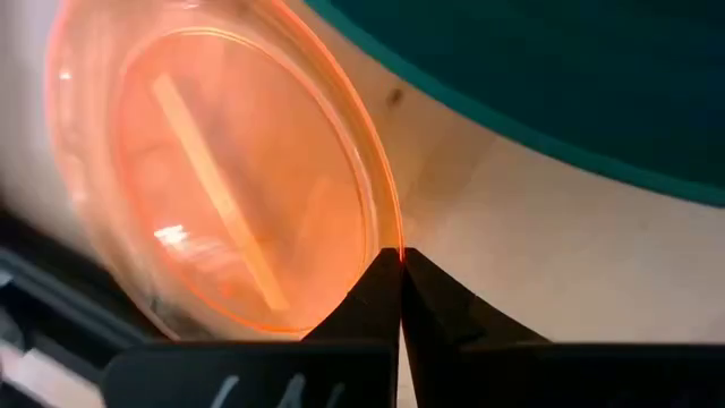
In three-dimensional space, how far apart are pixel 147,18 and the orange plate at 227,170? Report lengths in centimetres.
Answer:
approx. 5.9 cm
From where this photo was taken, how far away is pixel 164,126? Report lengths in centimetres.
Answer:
approx. 14.2 cm
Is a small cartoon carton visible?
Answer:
no
